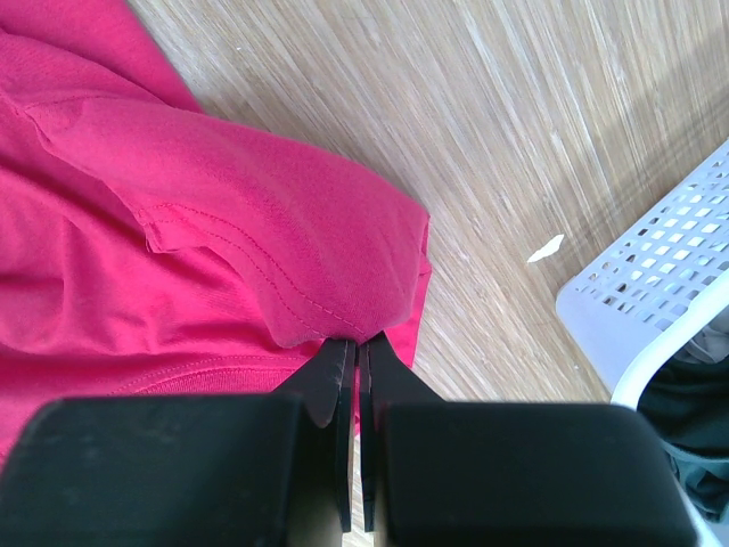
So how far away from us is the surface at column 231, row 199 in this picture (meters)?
0.166 meters
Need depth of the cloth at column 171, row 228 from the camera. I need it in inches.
8.1 inches
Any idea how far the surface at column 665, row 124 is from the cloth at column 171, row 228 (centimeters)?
30.0 centimeters
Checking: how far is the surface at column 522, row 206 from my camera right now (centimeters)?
27.3 centimeters
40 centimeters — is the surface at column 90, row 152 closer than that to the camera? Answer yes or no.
Yes
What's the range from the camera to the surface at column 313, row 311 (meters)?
0.149 meters
